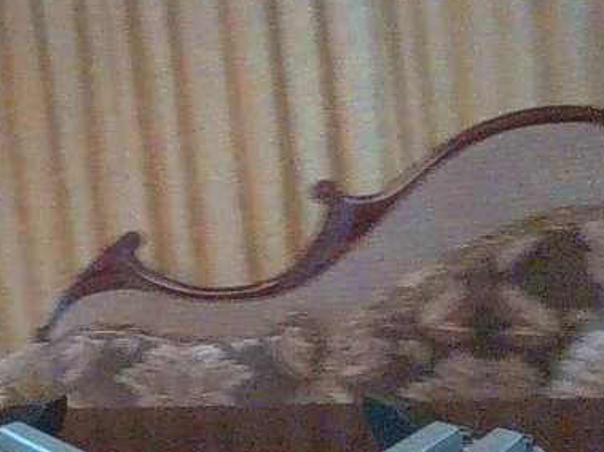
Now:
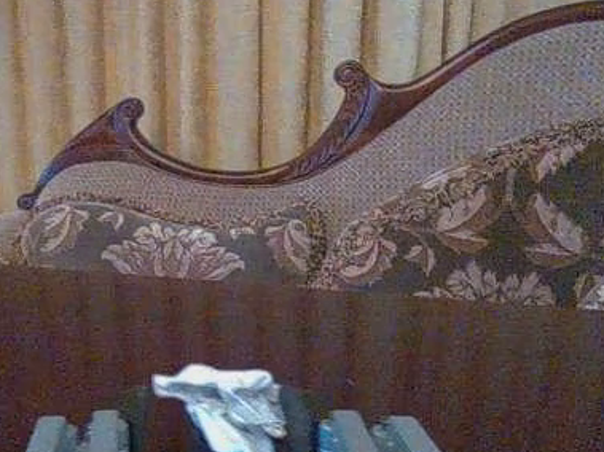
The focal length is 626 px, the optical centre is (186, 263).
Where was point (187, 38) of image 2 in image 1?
[175, 171]
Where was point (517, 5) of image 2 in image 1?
[464, 115]
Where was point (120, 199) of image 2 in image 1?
[129, 325]
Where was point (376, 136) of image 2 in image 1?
[357, 243]
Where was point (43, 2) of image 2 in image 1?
[43, 152]
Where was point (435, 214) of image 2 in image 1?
[418, 309]
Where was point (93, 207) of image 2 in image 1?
[105, 335]
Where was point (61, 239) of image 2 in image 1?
[77, 368]
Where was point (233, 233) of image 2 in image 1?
[237, 345]
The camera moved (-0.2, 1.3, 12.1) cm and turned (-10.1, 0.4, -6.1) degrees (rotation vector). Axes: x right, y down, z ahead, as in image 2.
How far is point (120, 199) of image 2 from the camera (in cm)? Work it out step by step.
Match in image 1: (129, 325)
Lens distortion: small
Corrected for the turn = (129, 325) rotated by (10.1, -0.4, 6.1) degrees = (124, 208)
Parallax in y = 208 − 199 = 9 px, too small to triangulate
Depth ≈ 150.5 cm
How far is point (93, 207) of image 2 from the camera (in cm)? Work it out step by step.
Match in image 1: (105, 335)
Lens distortion: small
Corrected for the turn = (105, 335) rotated by (10.1, -0.4, 6.1) degrees = (100, 215)
Parallax in y = 215 − 207 = 8 px, too small to triangulate
Depth ≈ 146.1 cm
